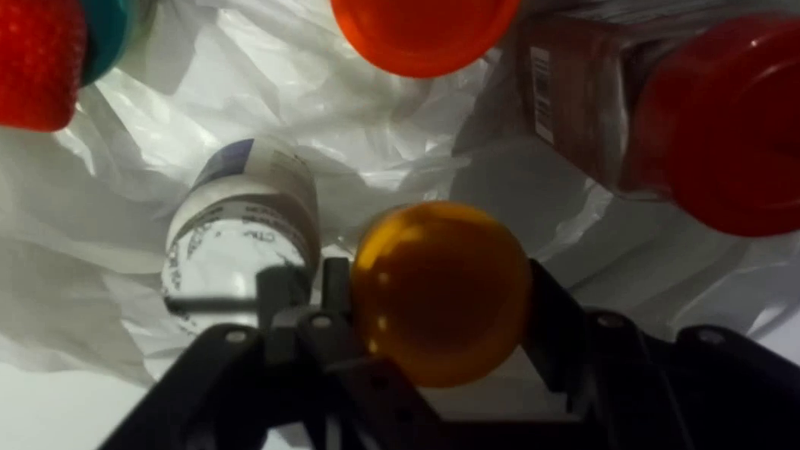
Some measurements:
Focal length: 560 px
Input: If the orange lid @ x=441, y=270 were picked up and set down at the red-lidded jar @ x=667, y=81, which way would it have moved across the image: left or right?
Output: right
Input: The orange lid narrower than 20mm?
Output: no
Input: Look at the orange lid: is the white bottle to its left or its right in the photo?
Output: left
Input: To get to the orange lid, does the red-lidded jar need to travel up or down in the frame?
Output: down
